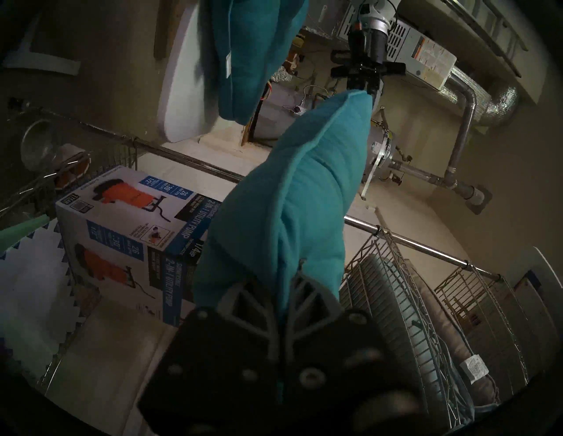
Could you check if point <201, 155> is closer to the camera than 4 metres? Format: JSON
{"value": true}
In the actual world, point <329, 342> is how far from point <201, 155>? In meters, please. A rough figure will do. Format: JSON
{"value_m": 1.9}
depth check: point <363, 40> vs point <291, 98>, which is farther
Format: JSON
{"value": "point <291, 98>"}
Which lies at the greater depth: point <470, 155> or point <329, 342>? Format: JSON
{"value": "point <470, 155>"}
For the log: distance between point <383, 111> and point <363, 40>? In meters, please. A rough figure will do. Format: JSON
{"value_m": 2.4}
Give the 3D distance separating point <213, 335> and point <291, 98>. In meters, please. A rough figure will do. Format: JSON
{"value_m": 2.1}
